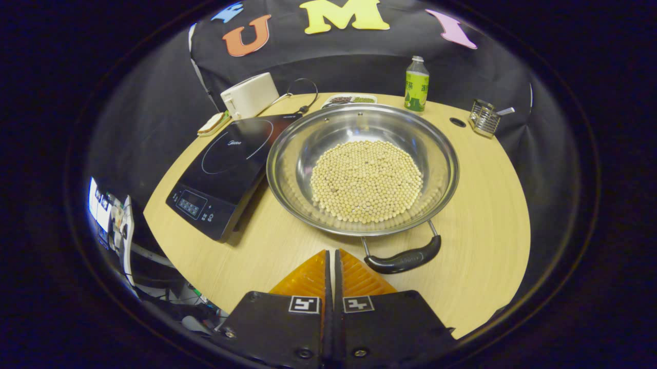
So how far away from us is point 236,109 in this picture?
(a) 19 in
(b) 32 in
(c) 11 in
a
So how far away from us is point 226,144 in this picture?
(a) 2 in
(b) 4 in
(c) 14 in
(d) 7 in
c
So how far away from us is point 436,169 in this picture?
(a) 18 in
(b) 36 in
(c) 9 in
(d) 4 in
c
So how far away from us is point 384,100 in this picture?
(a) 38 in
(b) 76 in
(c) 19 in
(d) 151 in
c
